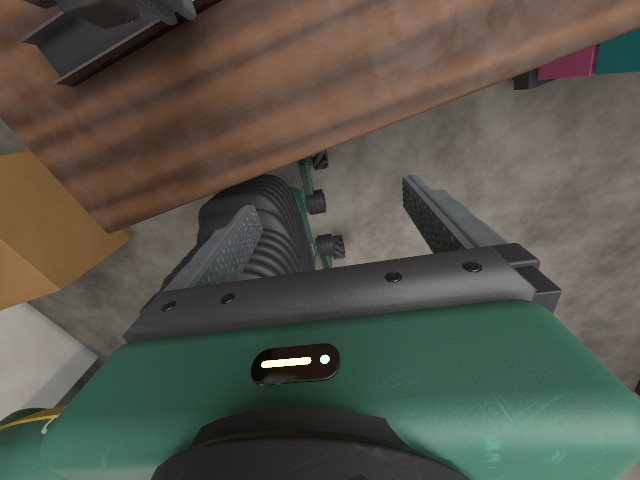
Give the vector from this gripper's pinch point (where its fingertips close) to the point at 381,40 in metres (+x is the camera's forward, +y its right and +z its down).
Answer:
(0.104, 0.068, -0.212)

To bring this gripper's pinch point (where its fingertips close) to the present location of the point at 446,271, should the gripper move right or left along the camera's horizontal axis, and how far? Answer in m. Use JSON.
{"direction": "right", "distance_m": 0.028}

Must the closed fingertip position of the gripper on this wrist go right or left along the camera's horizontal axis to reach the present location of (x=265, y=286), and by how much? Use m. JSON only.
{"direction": "left", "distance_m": 0.023}

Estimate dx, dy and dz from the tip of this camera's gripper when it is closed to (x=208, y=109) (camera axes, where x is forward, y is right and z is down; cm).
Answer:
(14.9, -16.0, -15.4)

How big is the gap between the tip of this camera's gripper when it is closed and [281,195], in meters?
0.539

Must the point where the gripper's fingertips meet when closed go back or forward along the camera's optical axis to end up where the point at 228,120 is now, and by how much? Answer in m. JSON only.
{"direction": "forward", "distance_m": 0.155}

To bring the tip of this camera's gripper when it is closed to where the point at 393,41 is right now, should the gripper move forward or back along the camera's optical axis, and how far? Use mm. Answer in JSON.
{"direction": "forward", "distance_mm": 104}

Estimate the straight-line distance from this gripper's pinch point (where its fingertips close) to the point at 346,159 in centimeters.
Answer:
93.8

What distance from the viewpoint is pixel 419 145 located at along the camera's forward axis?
3.331 ft

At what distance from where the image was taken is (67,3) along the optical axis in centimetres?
14.8

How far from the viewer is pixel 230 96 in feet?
1.063

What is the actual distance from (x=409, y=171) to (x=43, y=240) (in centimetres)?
151.5

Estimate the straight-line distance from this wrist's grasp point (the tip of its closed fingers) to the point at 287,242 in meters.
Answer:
0.422

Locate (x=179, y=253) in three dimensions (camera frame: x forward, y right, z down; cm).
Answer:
(135.2, -78.8, 7.6)

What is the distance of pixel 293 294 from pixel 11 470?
0.382 m

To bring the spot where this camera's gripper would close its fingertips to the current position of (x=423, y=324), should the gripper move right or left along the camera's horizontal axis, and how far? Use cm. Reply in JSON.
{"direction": "right", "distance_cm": 1.6}

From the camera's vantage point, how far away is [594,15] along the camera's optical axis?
270mm

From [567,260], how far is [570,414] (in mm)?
1777

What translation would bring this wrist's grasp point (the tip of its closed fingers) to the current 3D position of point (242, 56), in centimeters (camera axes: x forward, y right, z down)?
(11.8, -10.3, -20.3)

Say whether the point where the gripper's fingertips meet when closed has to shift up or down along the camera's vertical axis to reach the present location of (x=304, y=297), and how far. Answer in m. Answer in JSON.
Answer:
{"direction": "down", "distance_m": 0.042}
